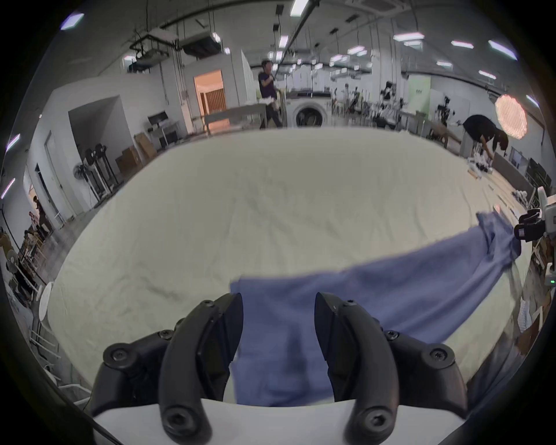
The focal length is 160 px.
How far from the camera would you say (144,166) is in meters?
3.135

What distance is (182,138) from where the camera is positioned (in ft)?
15.794

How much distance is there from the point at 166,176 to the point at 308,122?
1.928 metres

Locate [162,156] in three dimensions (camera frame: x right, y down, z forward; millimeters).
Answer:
(-681, -388, 754)

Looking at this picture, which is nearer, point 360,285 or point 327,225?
point 360,285

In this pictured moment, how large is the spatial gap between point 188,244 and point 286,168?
11.81 inches

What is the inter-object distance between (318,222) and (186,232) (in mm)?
233

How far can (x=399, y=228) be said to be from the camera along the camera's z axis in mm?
238

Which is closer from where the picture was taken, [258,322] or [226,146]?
[258,322]

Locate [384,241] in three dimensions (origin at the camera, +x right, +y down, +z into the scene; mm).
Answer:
(166, 29, 222)

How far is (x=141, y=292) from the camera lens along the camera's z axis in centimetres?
17.5

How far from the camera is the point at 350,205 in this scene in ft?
0.948

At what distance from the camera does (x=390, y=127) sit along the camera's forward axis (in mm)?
3561

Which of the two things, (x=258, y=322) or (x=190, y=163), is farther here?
(x=190, y=163)

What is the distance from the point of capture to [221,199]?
0.333 meters

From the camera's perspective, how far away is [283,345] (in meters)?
0.137

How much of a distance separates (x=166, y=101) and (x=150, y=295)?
7.074m

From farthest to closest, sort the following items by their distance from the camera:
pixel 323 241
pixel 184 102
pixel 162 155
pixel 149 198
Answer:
pixel 184 102, pixel 162 155, pixel 149 198, pixel 323 241

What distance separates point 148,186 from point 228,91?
6.696m

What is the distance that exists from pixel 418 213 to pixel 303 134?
24.57 inches

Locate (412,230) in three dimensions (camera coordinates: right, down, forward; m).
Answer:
(0.239, 0.014, 0.230)

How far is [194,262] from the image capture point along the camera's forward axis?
220 millimetres

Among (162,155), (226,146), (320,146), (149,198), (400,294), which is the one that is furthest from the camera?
(162,155)
